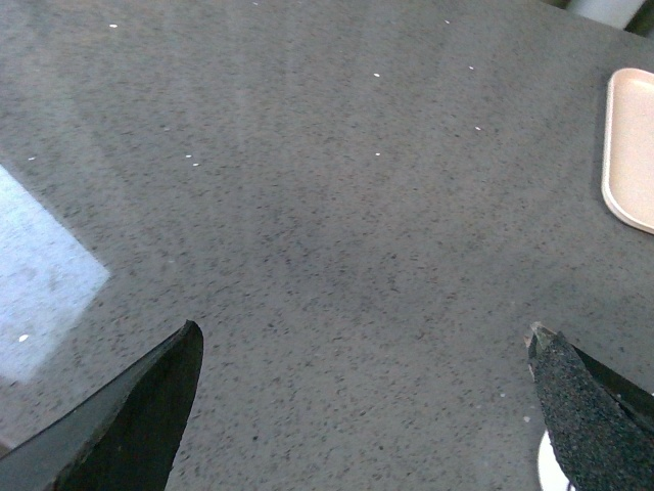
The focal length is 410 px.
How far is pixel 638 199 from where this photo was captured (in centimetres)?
36.0

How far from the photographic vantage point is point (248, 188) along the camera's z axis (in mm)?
325

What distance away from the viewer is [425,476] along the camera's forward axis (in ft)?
0.808

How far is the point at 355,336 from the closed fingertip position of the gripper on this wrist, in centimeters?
18.2

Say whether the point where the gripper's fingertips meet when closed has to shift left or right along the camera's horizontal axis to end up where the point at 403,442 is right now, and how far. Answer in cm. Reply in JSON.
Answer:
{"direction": "right", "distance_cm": 3.9}

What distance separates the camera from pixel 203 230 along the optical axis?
0.996 ft

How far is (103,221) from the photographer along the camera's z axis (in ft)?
0.981

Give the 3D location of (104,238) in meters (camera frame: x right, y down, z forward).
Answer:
(-0.160, -0.009, 0.293)

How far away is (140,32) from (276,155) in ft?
0.664

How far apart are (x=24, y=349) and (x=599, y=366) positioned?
0.988ft

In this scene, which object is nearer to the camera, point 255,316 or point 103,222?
point 255,316

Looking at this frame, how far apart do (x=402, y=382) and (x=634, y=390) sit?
204 mm

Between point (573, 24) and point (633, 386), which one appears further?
point (573, 24)

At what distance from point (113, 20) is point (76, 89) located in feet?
0.320

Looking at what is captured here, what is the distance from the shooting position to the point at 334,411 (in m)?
0.256

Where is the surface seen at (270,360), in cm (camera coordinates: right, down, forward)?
(-3.7, 7.1, 26.6)

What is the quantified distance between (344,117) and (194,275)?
0.196 metres

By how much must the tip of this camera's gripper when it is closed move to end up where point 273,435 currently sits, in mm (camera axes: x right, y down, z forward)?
(-41, 90, 144)

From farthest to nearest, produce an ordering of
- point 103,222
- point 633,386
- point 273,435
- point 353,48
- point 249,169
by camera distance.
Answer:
1. point 353,48
2. point 249,169
3. point 103,222
4. point 273,435
5. point 633,386

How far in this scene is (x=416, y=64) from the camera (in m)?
0.413

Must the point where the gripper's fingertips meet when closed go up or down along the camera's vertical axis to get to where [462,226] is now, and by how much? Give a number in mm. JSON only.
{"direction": "up", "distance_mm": 42}

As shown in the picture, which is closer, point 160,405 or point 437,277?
point 160,405

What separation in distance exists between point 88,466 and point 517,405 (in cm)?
27.7

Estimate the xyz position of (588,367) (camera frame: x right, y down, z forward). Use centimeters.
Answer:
(5.3, 2.3, 8.1)

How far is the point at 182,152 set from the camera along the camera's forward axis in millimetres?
335

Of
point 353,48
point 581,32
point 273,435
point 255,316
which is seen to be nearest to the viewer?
point 273,435

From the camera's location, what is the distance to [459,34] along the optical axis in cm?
44.3
